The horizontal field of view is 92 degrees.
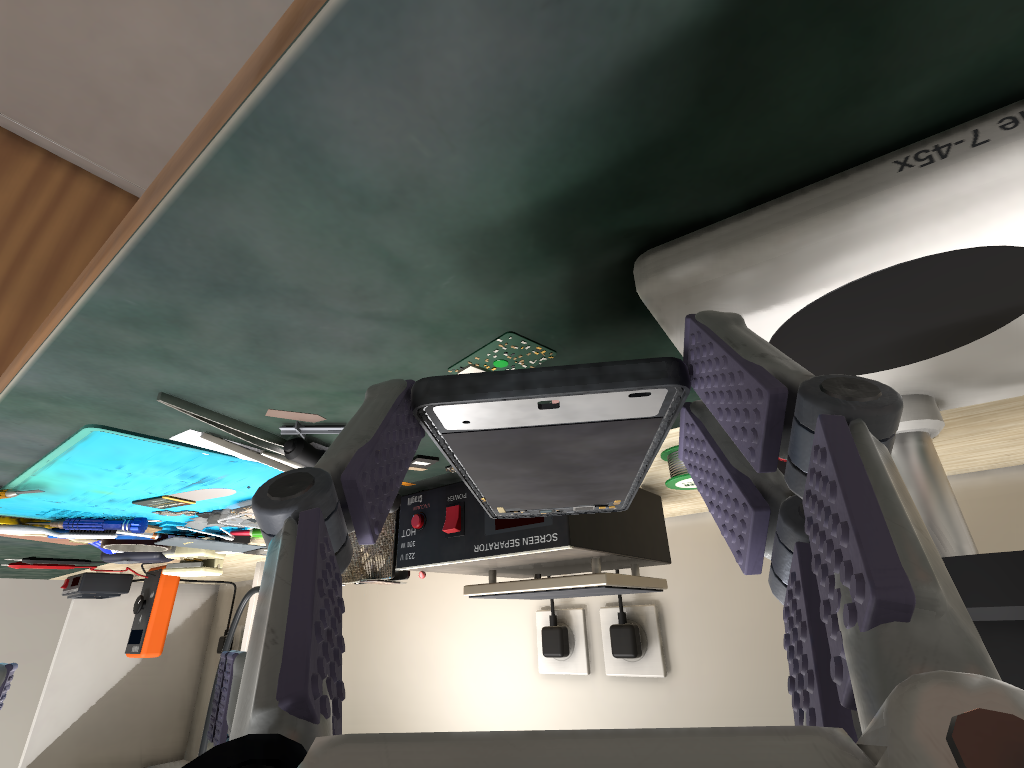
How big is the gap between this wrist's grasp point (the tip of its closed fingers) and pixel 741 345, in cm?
4.9

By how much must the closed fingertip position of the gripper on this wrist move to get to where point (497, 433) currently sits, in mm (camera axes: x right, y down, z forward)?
(-14, 5, 23)

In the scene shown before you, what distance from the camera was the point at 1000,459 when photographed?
47.1 cm

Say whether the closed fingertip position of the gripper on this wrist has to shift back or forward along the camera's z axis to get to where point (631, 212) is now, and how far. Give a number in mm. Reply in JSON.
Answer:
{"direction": "forward", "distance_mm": 40}

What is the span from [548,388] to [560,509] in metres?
0.152

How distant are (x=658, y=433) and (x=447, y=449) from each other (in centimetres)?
6.8

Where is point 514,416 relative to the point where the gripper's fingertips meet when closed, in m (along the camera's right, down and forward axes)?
(-0.009, -0.001, 0.011)

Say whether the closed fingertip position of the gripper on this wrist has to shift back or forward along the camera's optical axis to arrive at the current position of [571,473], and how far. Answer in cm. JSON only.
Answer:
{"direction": "forward", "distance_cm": 6.8}

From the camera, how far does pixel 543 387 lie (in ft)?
0.414

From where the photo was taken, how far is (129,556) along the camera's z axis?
0.741 meters

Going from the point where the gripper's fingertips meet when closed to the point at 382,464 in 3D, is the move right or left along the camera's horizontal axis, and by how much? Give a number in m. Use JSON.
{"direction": "left", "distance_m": 0.039}

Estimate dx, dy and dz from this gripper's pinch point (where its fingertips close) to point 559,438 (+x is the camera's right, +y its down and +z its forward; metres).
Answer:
(0.005, 0.007, 0.029)

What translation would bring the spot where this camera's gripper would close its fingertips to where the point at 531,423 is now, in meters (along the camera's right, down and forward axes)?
(-0.004, 0.002, 0.017)

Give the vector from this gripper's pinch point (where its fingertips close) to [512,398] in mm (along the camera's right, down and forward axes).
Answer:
(-10, -6, -1)

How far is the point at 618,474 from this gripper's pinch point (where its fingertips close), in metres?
0.084

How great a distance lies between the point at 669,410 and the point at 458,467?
3.13 inches

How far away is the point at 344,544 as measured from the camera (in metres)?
0.101

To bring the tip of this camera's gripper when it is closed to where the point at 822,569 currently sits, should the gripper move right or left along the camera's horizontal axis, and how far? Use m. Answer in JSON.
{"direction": "right", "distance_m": 0.031}

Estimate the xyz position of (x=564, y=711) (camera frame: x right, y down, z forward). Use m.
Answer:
(0.073, 0.456, 0.692)

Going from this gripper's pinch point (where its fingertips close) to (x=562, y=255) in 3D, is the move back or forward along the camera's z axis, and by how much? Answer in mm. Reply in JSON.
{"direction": "forward", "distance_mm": 58}
